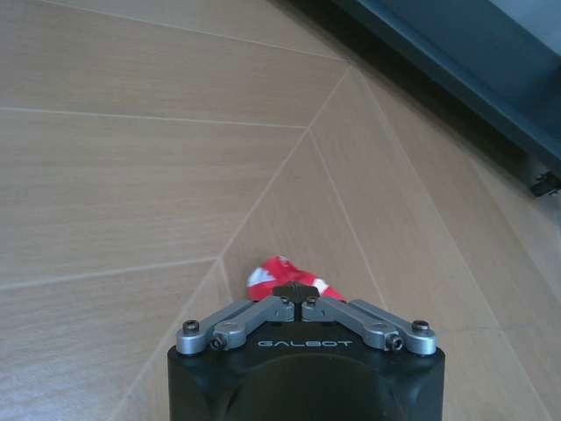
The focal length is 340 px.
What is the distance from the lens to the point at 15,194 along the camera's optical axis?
23.4 cm

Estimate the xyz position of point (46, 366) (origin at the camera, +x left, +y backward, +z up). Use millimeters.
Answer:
(133, -198, -88)

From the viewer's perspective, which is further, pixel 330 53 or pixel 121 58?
pixel 330 53

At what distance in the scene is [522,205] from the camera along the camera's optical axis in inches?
20.45

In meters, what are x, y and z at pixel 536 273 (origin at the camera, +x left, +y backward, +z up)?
(-0.341, -0.446, -0.077)

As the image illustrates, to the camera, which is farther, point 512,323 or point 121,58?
point 512,323

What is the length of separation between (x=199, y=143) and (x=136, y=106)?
0.214 ft

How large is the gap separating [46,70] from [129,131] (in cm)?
8.7

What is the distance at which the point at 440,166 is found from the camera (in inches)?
18.83

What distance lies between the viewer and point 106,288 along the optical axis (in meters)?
0.230

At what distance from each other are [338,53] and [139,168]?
371 millimetres

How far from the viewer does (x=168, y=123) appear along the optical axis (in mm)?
317

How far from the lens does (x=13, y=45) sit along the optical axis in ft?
0.948

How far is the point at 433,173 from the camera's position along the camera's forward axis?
1.516 ft

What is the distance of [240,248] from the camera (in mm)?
286

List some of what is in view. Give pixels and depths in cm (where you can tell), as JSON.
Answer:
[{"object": "floor planks", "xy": [131, 167], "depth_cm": 28.0}, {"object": "scrap", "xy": [279, 272]}]

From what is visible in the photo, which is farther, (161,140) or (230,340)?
(161,140)

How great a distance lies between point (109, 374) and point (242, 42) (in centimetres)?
38.5
